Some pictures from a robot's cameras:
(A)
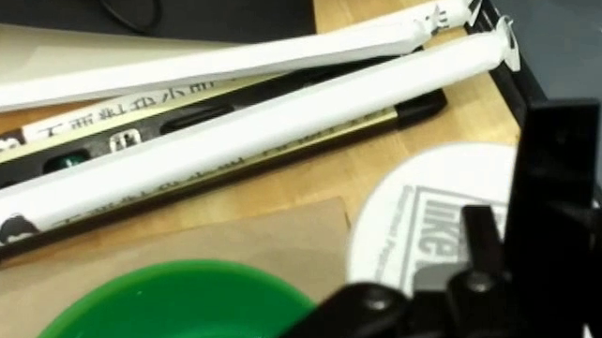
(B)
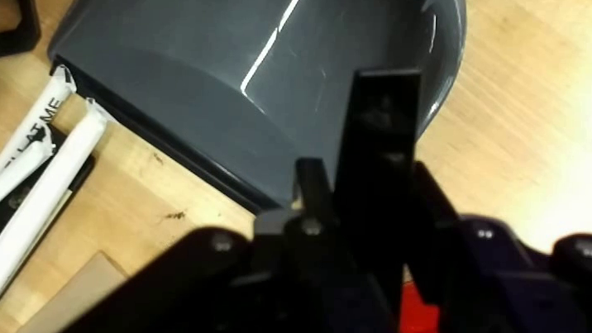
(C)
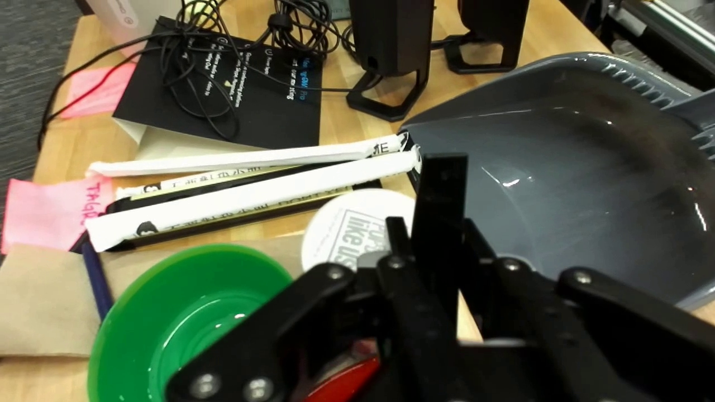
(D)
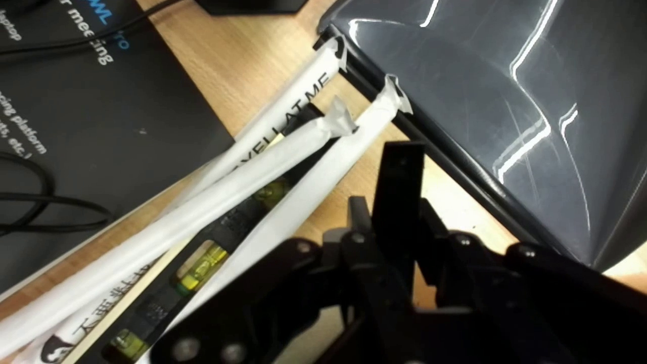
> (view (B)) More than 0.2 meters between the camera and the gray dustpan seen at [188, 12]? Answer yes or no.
Yes.
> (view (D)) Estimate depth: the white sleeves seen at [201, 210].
Roughly 0.178 meters.
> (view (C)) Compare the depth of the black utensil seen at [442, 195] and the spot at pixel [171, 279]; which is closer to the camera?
The black utensil seen at [442, 195].
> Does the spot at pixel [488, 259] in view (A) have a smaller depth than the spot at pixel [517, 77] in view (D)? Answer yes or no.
Yes.
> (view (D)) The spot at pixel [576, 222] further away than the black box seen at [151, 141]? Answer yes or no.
Yes.
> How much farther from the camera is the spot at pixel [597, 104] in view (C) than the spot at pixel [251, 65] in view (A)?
0.056 meters.
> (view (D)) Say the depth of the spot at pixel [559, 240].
Roughly 0.240 meters.
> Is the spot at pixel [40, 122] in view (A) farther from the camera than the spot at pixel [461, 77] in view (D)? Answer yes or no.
Yes.
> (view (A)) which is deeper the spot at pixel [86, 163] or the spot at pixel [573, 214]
The spot at pixel [86, 163].
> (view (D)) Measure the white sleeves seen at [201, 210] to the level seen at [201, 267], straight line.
Roughly 0.034 meters.
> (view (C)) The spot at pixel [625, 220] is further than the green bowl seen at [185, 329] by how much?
Roughly 0.043 meters.
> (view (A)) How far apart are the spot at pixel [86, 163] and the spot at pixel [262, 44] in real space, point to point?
Roughly 0.086 meters.
